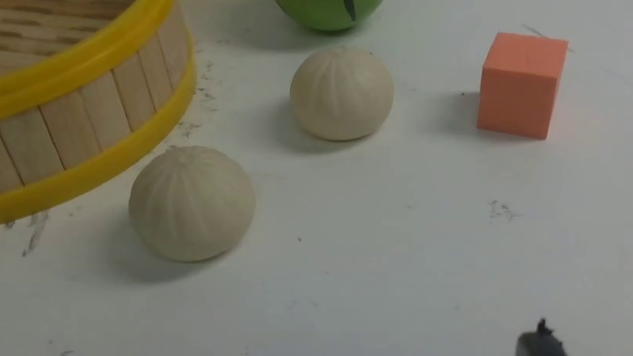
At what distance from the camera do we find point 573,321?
0.849ft

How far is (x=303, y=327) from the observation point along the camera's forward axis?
268mm

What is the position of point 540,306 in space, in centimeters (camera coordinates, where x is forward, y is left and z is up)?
(26.5, -8.6, -4.9)

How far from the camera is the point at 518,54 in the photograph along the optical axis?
13.00 inches

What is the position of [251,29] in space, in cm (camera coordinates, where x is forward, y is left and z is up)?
(43.9, 4.0, 9.1)

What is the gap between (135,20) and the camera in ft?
1.070

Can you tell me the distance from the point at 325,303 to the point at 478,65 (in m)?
0.181

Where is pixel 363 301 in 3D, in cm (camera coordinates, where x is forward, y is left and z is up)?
(27.4, -1.8, -4.9)

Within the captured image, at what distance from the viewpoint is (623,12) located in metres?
0.416

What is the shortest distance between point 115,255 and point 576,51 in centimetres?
26.6

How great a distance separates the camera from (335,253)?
295 millimetres

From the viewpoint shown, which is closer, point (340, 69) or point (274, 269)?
point (274, 269)

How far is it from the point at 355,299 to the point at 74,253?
0.410 ft

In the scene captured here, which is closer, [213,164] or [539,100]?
[213,164]

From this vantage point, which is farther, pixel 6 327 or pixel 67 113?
pixel 67 113

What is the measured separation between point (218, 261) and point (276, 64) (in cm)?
14.9

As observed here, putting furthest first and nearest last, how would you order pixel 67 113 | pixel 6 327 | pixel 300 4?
1. pixel 300 4
2. pixel 67 113
3. pixel 6 327

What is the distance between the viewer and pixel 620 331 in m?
0.253

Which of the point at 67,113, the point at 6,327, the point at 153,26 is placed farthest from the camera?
the point at 153,26

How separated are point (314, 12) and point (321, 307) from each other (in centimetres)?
19.1

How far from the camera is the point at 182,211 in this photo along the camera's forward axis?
27.9 centimetres

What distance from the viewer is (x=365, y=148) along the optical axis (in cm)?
34.5

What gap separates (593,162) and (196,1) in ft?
0.903
